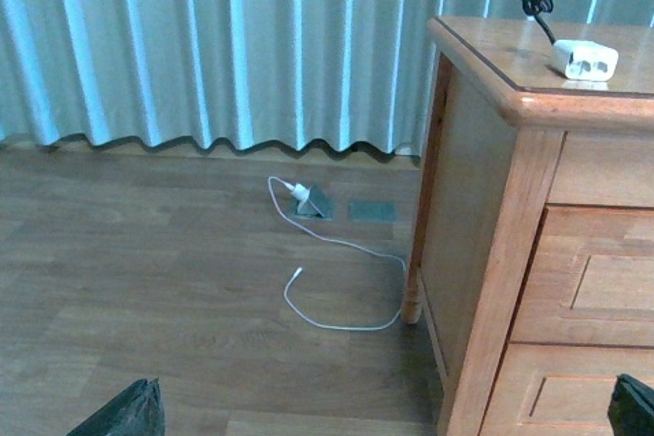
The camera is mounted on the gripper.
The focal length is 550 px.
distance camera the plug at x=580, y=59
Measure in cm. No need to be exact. 43 centimetres
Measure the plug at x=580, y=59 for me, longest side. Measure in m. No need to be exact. 0.05 metres
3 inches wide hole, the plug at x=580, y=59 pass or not yes
